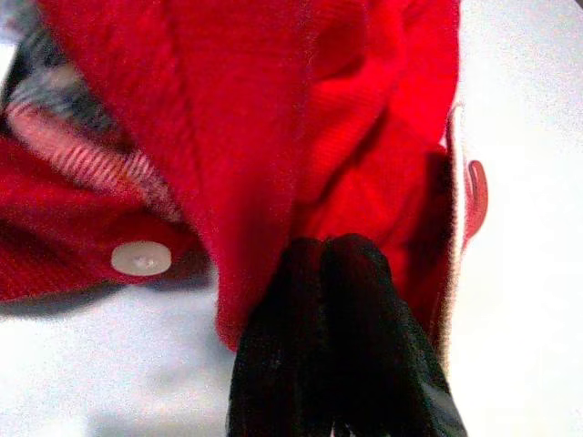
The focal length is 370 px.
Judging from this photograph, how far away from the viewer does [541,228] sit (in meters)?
0.20

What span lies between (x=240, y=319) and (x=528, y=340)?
164 millimetres

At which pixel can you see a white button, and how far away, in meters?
(140,259), 0.104 meters

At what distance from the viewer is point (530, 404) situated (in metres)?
0.16

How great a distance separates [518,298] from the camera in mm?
177

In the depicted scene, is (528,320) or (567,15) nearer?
(528,320)

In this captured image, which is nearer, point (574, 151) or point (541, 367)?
point (541, 367)

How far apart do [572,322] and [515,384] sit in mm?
64

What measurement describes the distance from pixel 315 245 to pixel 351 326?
0.89 inches

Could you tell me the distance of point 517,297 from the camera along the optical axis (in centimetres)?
17.7

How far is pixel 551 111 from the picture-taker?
0.25 metres

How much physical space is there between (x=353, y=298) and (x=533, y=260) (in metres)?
0.17

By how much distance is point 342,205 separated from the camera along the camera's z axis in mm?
124

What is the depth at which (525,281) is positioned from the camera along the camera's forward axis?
0.18 meters

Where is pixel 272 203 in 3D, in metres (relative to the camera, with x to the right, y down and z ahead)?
(-0.004, -0.002, 0.065)

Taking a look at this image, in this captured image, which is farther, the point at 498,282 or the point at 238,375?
the point at 498,282

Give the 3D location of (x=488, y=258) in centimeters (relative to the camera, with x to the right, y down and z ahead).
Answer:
(9.2, 2.1, 17.1)

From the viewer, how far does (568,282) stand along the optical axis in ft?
0.67
